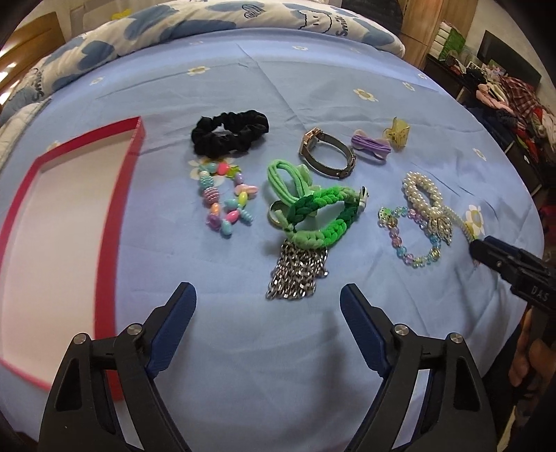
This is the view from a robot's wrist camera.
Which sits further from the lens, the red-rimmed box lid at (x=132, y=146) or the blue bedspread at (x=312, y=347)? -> I think the red-rimmed box lid.
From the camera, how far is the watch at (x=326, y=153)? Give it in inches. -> The camera is 9 in from the watch at (x=326, y=153).
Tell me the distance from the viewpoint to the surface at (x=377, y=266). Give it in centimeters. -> It's about 15 cm away.
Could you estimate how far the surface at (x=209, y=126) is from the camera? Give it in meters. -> Looks like 0.20 m.
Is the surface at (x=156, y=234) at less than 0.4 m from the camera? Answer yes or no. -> Yes.
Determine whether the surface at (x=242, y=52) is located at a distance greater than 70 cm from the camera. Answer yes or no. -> No.
